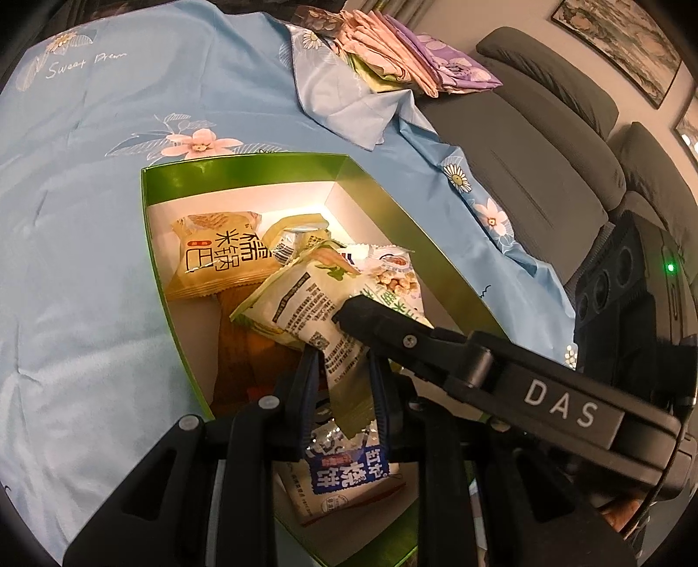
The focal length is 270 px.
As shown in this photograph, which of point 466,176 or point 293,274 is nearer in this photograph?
point 293,274

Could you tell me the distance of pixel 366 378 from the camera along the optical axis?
4.39 inches

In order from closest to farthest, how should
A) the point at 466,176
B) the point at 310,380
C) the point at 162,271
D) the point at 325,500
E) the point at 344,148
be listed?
the point at 310,380, the point at 325,500, the point at 162,271, the point at 344,148, the point at 466,176

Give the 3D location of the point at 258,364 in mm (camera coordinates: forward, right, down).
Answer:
(128, -47, 40)

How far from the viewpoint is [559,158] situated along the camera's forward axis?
1.665 ft

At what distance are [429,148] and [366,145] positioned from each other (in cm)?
15.3

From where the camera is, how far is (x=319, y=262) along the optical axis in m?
0.129

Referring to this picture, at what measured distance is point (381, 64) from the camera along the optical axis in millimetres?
459

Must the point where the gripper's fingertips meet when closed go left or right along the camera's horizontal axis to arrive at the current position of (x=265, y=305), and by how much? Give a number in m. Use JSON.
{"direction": "left", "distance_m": 0.041}

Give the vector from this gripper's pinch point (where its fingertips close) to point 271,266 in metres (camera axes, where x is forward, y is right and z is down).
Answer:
(0.041, -0.052, -0.047)

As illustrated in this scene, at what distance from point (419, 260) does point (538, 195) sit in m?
0.526

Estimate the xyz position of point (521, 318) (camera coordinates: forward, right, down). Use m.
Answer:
(0.407, 0.309, 0.059)

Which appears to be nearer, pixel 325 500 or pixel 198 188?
pixel 325 500

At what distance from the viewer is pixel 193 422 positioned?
6.2cm

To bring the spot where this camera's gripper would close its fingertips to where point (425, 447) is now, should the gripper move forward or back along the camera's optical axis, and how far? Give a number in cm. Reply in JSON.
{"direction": "back", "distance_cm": 7.3}

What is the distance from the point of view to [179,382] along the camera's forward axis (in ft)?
0.448

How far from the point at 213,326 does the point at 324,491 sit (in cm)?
12.8

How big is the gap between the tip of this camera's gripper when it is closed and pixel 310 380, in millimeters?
43

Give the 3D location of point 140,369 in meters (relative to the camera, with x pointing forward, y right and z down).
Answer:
(0.127, -0.135, 0.054)

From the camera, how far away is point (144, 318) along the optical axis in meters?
0.147

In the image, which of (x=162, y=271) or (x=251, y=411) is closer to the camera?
(x=251, y=411)

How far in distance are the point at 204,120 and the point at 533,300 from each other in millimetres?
681

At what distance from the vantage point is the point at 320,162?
0.239 meters

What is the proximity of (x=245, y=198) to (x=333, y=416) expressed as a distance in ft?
0.634

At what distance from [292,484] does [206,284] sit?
12.6 centimetres

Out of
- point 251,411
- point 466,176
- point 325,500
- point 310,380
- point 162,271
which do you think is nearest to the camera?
point 251,411

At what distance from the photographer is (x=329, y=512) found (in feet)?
0.363
